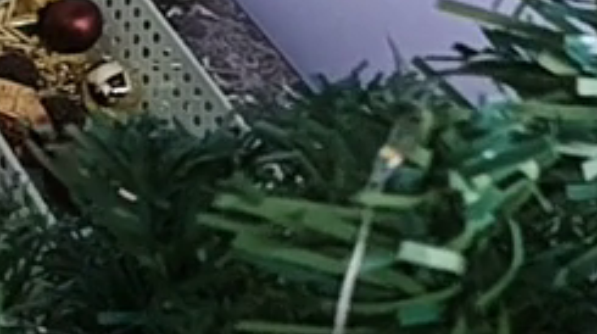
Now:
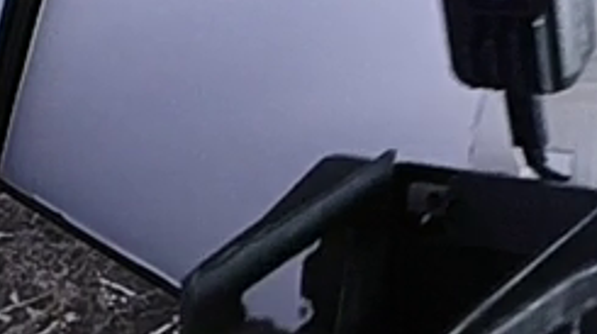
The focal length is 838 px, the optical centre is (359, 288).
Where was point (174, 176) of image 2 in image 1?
[380, 29]
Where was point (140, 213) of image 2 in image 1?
[333, 53]
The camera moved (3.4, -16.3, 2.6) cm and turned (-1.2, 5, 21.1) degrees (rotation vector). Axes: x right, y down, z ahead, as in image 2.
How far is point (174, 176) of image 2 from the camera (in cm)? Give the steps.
In image 1: (380, 29)
Lens distortion: too large to triangulate
Depth ≈ 86.4 cm
